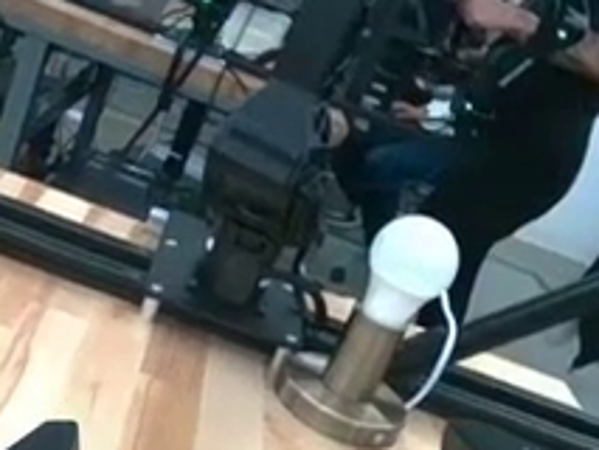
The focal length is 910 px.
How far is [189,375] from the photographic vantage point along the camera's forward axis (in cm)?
62.0

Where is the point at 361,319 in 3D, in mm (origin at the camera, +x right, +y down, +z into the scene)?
(41, 66, 639)

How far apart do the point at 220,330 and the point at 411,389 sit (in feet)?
0.497

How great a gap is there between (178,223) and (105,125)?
2.569 metres

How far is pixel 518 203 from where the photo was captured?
2.281m

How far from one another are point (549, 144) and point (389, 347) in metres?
1.664

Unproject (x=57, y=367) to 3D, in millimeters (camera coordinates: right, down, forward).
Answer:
(-153, 90, 558)

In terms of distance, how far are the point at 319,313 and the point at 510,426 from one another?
17.5 cm

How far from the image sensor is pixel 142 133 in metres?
3.172

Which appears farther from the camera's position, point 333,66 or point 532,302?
point 532,302

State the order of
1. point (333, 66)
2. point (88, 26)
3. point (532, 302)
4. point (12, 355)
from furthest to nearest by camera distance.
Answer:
point (88, 26) > point (532, 302) > point (333, 66) > point (12, 355)

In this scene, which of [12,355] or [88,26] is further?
[88,26]

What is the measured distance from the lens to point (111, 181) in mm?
2980

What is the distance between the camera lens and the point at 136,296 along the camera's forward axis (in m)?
0.690

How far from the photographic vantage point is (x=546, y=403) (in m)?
0.790

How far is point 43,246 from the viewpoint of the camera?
688mm

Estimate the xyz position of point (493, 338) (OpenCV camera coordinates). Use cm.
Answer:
(14.6, 8.9, 71.6)

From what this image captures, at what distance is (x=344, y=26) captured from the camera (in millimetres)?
648

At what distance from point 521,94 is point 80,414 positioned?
1815 millimetres

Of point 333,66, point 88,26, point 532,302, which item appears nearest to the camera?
point 333,66

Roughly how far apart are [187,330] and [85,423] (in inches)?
7.14

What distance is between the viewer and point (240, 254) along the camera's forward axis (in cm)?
69.5
